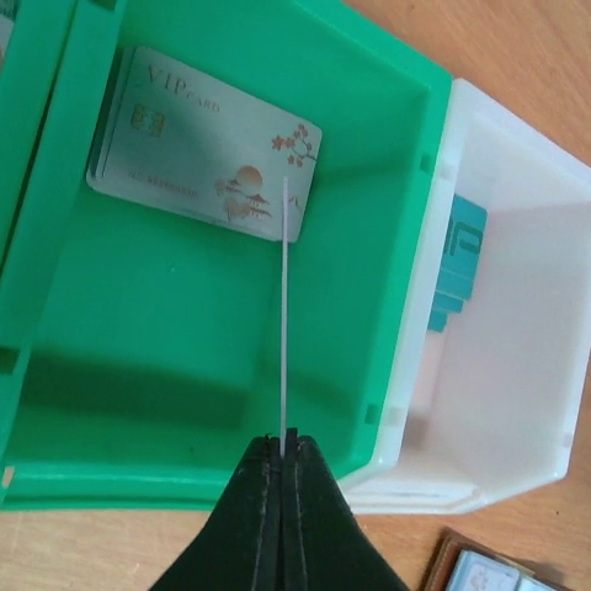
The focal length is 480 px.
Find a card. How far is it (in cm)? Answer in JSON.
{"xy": [191, 147], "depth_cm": 18.9}
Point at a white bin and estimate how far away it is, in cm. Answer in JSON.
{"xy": [489, 424], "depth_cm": 25.0}
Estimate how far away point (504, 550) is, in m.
0.331
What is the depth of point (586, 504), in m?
0.377
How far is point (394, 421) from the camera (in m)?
0.167
